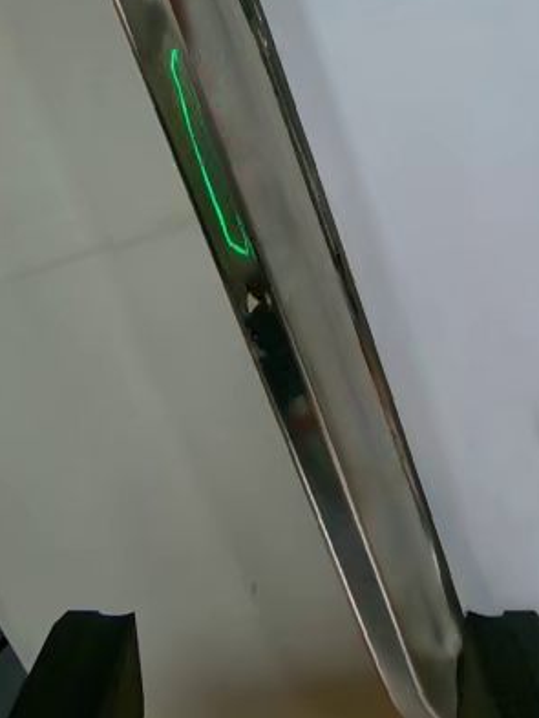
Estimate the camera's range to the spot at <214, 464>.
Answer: The camera is 22.9 cm from the spot at <214, 464>.
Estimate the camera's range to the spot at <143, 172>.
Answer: The camera is 19.1 cm from the spot at <143, 172>.
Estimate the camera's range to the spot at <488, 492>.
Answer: The camera is 20.8 cm from the spot at <488, 492>.
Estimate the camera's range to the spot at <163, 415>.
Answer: The camera is 22.5 cm from the spot at <163, 415>.
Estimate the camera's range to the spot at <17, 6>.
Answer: The camera is 17.8 cm from the spot at <17, 6>.
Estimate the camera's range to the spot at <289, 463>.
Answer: The camera is 22.3 cm from the spot at <289, 463>.
